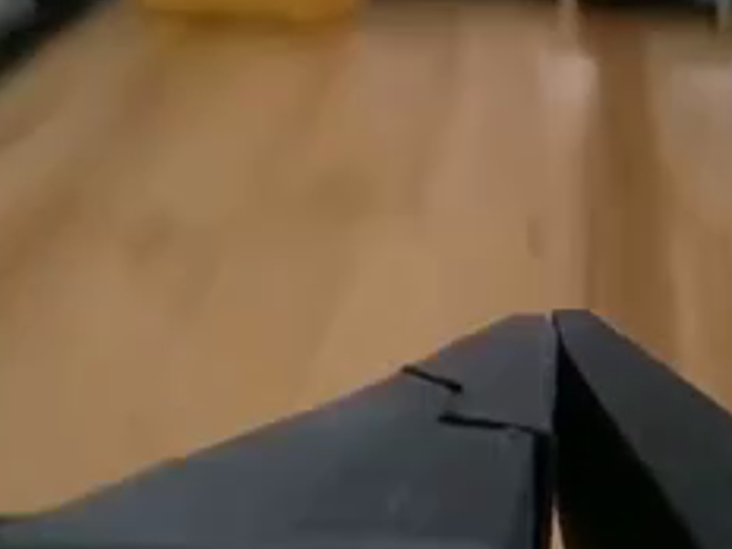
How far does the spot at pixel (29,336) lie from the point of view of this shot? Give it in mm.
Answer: About 372 mm from the camera.
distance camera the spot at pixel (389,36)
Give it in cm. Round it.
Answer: Looks like 63 cm.
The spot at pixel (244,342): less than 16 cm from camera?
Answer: no
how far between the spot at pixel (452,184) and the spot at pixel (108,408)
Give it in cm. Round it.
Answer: roughly 20 cm
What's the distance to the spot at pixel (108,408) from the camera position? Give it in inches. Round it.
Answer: Looks like 13 in.
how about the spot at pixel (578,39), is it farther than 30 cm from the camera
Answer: yes
